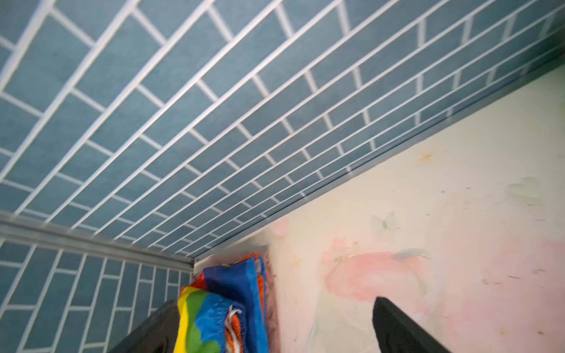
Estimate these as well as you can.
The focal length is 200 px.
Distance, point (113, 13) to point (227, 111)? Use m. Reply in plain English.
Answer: Taking depth into account, point (113, 13) and point (227, 111) are 0.142 m apart.
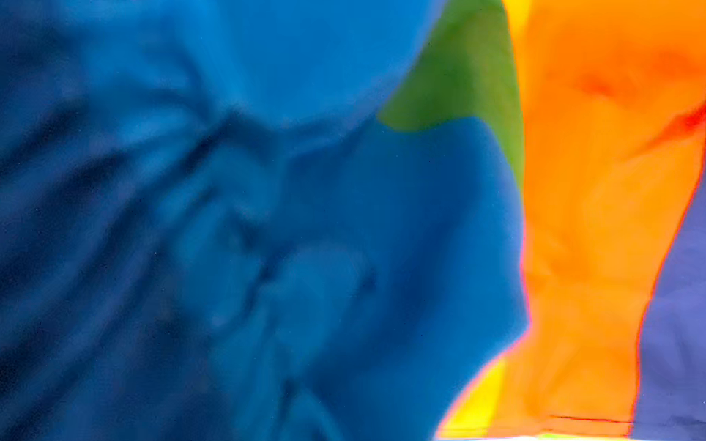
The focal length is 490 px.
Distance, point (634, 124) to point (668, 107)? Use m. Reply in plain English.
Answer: Taking depth into account, point (634, 124) and point (668, 107) are 0.013 m apart.
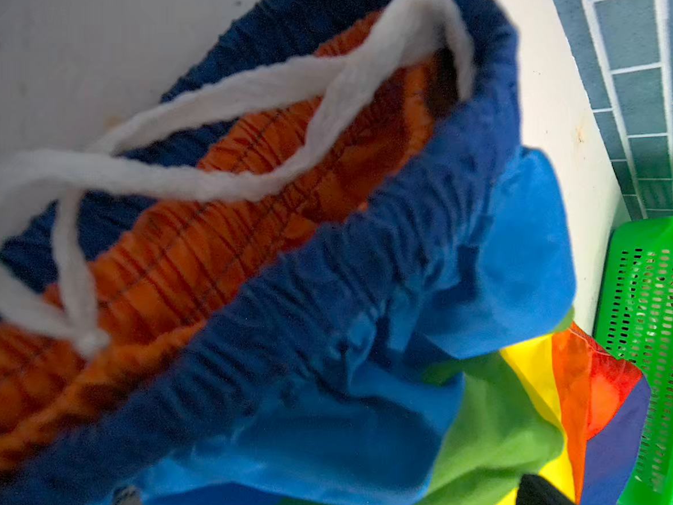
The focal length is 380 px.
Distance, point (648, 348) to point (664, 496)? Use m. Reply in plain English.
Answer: Taking depth into account, point (648, 348) and point (664, 496) are 0.142 m apart.
